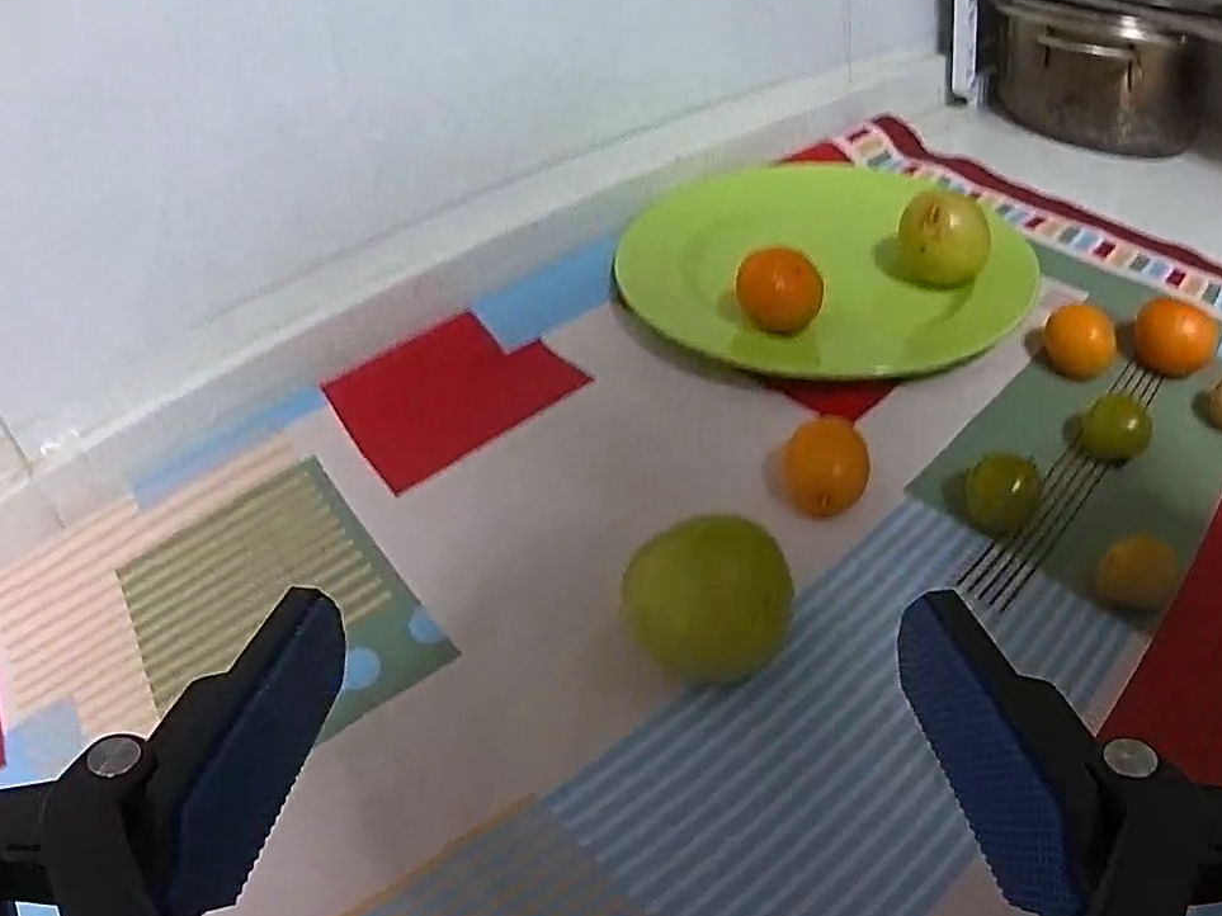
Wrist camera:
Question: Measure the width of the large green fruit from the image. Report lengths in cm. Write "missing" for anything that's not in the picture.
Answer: 4.8 centimeters.

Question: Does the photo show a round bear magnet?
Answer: No.

